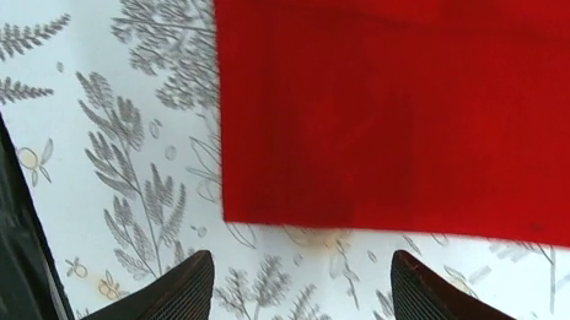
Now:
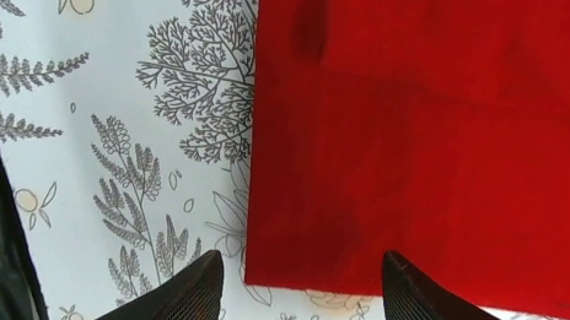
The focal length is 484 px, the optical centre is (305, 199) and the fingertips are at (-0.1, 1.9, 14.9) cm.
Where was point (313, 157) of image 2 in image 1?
[275, 94]
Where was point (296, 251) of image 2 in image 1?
[268, 187]
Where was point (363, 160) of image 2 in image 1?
[321, 92]
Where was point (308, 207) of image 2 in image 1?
[275, 143]
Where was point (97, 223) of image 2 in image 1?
[91, 176]
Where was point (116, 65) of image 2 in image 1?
[93, 24]
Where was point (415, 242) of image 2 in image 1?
[381, 171]
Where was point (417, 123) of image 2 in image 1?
[368, 51]
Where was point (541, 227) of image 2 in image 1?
[503, 148]
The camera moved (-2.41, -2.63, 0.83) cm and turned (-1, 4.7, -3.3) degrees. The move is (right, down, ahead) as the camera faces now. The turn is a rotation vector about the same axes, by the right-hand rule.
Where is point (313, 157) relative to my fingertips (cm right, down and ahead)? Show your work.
Same point in image 1: (275, 94)
Lens distortion: small
Without the rotation = (275, 94) rotated by (1, -4.7, 3.3) degrees = (241, 82)
Disparity in y = 82 − 157 = -75 px
Pixels from centre = 82 − 199 = -117 px
Depth = (focal length × move down − pixels from centre × move ahead) ÷ disparity = (484 × (-2.63) − (-117) × 0.83) ÷ (-75) = (-1272.92 − (-97.11)) ÷ (-75) = -1175.81 ÷ (-75) = 15.7 cm
Right of the camera = (x − centre x) × depth ÷ focal length = (313 − 305) × 15.7 ÷ 484 = 0.3 cm
Down from the camera = (y − centre y) × depth ÷ focal length = (157 − 199) × 15.7 ÷ 484 = -1.4 cm
Offset = (right, down, depth) − fingertips = (0.3, -1.4, 15.7) − (-0.1, 1.9, 14.9) = (0.4, -3.3, 0.8) cm
Between the fingers? no
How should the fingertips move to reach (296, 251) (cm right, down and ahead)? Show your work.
Same point in image 1: (268, 187)
Lens distortion: small
Without the rotation = (268, 187) rotated by (1, -4.7, 3.3) degrees = (229, 175)
Disparity in y = 175 − 251 = -76 px
Pixels from centre = 175 − 199 = -24 px
Depth = (focal length × move down − pixels from centre × move ahead) ÷ disparity = (484 × (-2.63) − (-24) × 0.83) ÷ (-76) = (-1272.92 − (-19.92)) ÷ (-76) = -1253 ÷ (-76) = 16.5 cm
Right of the camera = (x − centre x) × depth ÷ focal length = (296 − 305) × 16.5 ÷ 484 = -0.3 cm
Down from the camera = (y − centre y) × depth ÷ focal length = (251 − 199) × 16.5 ÷ 484 = 1.8 cm
Offset = (right, down, depth) − fingertips = (-0.3, 1.8, 16.5) − (-0.1, 1.9, 14.9) = (-0.2, -0.1, 1.6) cm
Between the fingers? maybe
